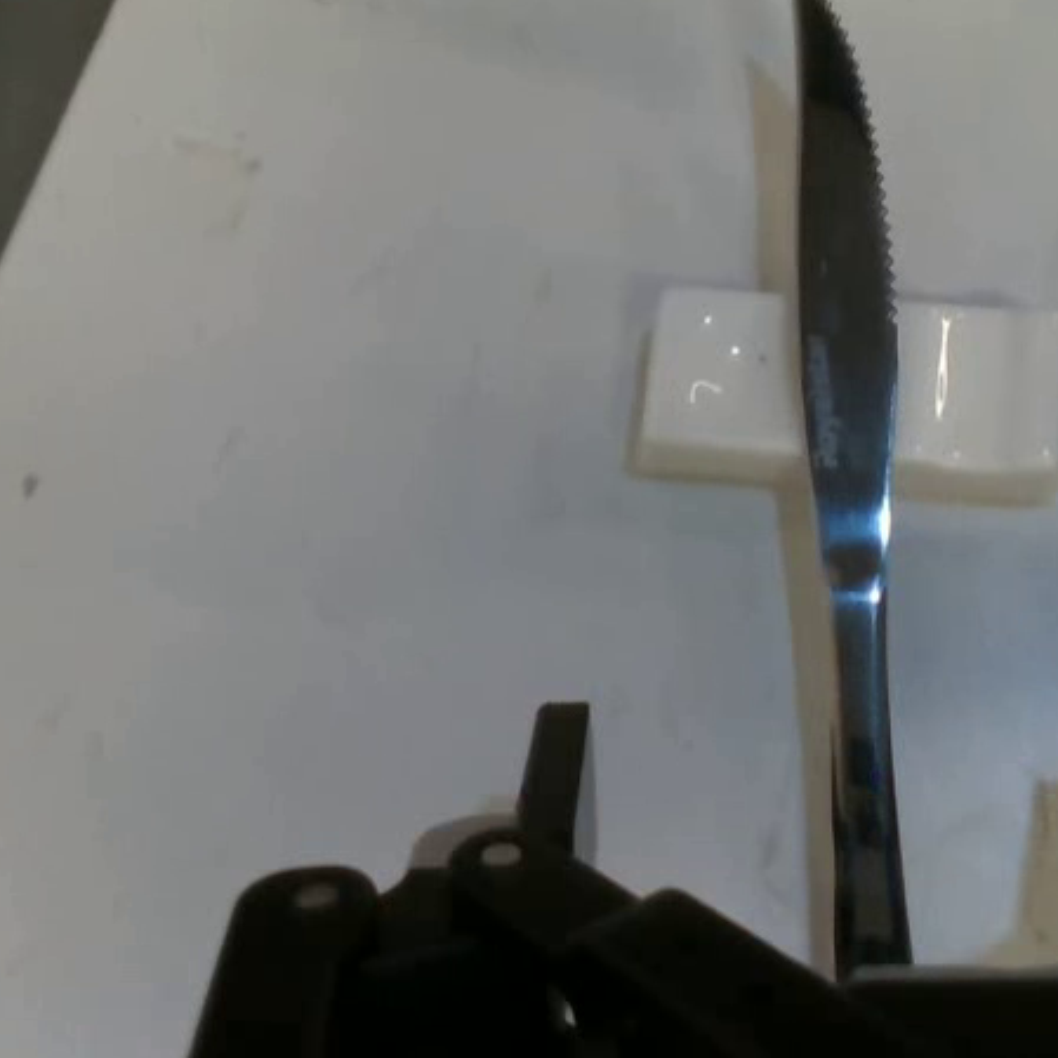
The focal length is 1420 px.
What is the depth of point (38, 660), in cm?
26.8
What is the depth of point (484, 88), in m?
0.298
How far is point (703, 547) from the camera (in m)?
0.263
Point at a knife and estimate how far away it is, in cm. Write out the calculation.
Position in the image: (847, 309)
Edges: (812, 470), (890, 468)
Apparent size = √((890 − 812)² + (470 − 468)²) = 78 px
Real size ≈ 1.3 cm
Distance = focal length × real size / apparent size = 1420 × 1.3 / 78 = 23.7 cm
